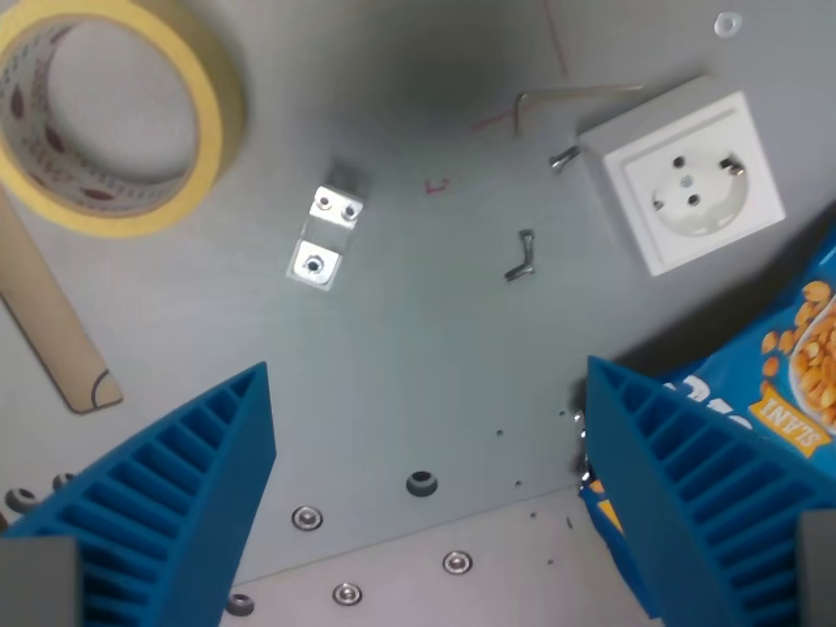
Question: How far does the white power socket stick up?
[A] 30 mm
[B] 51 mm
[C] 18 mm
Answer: [B]

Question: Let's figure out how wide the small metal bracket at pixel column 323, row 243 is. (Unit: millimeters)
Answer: 22 mm

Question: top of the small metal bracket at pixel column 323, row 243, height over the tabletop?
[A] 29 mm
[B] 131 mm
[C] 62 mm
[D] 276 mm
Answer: [A]

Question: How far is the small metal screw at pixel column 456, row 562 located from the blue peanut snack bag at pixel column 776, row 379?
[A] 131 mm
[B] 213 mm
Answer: [B]

